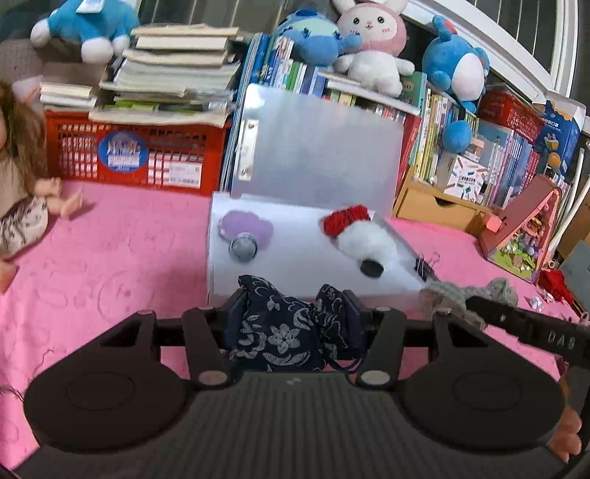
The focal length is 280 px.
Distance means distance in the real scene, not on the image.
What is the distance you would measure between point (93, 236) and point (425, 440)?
15.31 inches

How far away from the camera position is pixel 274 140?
434 millimetres

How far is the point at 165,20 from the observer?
53.5 centimetres

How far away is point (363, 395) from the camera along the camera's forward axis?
5.3 centimetres

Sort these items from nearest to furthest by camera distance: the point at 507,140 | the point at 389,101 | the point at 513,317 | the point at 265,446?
1. the point at 265,446
2. the point at 513,317
3. the point at 389,101
4. the point at 507,140

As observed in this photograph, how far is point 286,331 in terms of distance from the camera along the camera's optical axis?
12.7 cm

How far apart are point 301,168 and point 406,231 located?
10.23 inches

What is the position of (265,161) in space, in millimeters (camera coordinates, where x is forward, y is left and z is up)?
(437, 48, 114)

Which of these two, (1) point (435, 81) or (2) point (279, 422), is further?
(1) point (435, 81)

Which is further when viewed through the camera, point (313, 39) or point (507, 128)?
point (507, 128)

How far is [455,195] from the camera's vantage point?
0.58 meters

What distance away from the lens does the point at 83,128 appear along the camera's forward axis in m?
0.36

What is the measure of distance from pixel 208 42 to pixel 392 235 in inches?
17.04

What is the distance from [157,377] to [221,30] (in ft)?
1.43

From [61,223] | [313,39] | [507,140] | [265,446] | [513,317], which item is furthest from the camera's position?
[507,140]

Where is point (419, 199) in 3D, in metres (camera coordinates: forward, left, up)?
(0.562, -0.273, 0.072)

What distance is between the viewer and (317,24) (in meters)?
0.43

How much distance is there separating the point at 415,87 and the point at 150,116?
50.9 cm

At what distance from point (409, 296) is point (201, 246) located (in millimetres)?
269

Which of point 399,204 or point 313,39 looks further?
point 399,204

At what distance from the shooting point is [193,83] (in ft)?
1.19

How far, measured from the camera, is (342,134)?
0.47 m

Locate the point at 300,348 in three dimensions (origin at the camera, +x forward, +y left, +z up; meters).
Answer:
(0.123, -0.003, -0.055)
